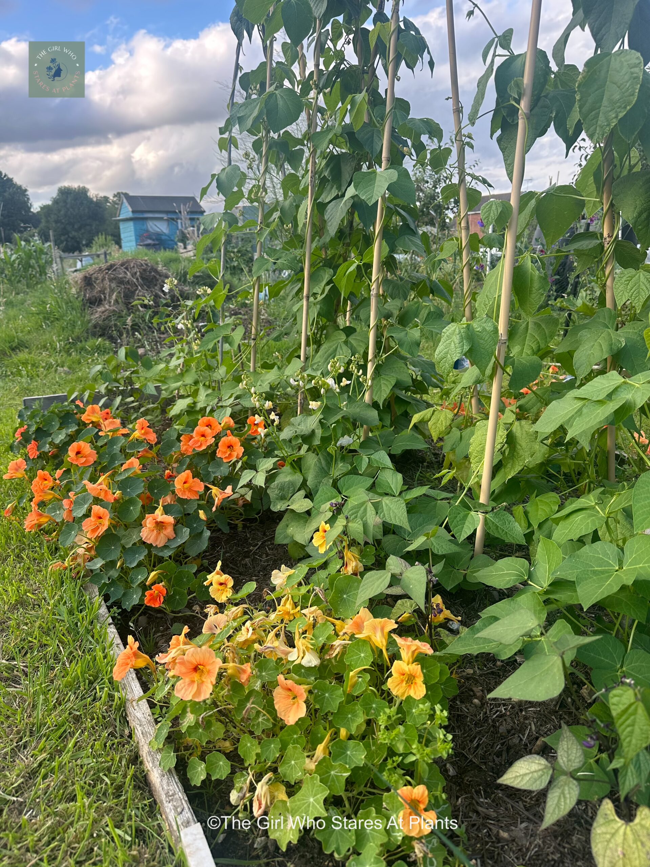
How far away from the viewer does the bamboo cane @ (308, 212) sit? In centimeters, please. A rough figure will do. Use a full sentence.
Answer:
The distance from the camera to the bamboo cane @ (308, 212) is 359 cm.
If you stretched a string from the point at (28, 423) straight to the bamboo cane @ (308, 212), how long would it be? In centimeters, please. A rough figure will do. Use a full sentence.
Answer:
A string stretched from the point at (28, 423) to the bamboo cane @ (308, 212) would measure 184 cm.
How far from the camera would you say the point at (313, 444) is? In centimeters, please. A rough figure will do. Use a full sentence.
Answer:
The estimated depth of the point at (313, 444) from the camera is 350 cm.
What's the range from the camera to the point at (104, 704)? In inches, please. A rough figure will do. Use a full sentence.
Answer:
Seen from the camera, the point at (104, 704) lies at a depth of 131 in.
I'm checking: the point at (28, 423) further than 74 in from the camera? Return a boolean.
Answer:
true
